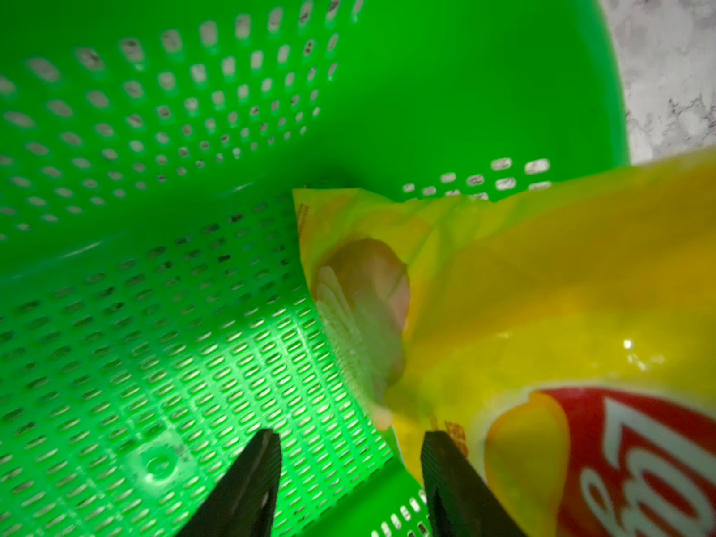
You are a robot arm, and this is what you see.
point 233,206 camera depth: 13 cm
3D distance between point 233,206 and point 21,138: 7 cm
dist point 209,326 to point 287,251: 5 cm
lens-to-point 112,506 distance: 13 cm
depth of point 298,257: 15 cm
